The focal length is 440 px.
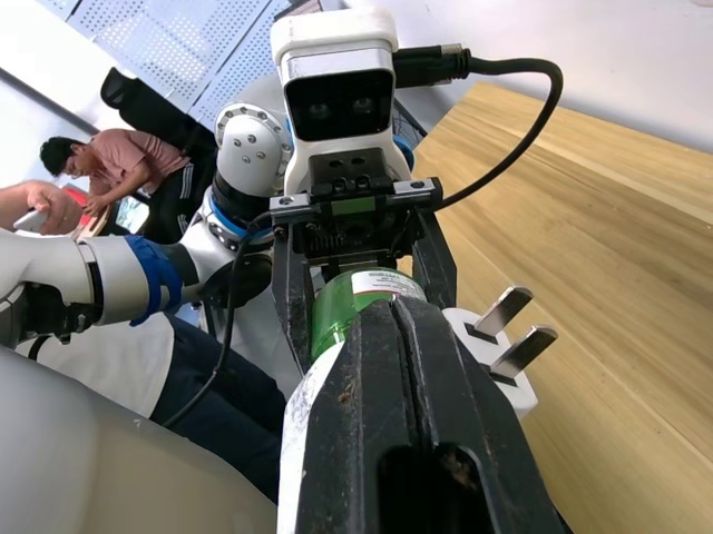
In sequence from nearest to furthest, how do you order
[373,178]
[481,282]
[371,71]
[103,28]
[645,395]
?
[371,71] → [373,178] → [645,395] → [481,282] → [103,28]

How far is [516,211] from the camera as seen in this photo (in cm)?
49.6

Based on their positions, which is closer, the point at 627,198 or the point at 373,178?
the point at 373,178

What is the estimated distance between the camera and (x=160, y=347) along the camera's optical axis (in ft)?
2.504

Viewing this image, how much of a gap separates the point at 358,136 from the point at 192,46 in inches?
52.55

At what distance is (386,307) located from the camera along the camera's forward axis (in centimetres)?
8.7

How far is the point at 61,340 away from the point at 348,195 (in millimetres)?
271

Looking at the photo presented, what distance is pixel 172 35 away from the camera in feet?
4.117

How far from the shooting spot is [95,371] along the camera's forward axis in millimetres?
689

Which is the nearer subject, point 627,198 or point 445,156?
point 627,198

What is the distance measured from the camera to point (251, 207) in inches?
12.87

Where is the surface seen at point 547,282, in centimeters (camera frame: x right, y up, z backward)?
(18.7, -1.4, -42.3)

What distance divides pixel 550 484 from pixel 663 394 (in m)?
0.107

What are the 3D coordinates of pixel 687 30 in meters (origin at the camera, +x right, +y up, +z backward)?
(0.226, 0.162, -0.291)

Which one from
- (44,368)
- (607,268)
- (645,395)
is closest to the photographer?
(44,368)

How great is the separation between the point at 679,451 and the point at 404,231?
0.829 ft

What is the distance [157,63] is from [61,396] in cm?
132.9

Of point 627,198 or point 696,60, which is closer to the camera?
point 696,60

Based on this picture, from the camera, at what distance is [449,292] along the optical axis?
0.558ft

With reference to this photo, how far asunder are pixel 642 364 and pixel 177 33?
1.409 m

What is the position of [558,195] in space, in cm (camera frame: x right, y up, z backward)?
(21.8, 7.8, -46.4)

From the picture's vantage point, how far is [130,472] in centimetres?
24.1

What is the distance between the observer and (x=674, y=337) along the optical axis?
323 millimetres
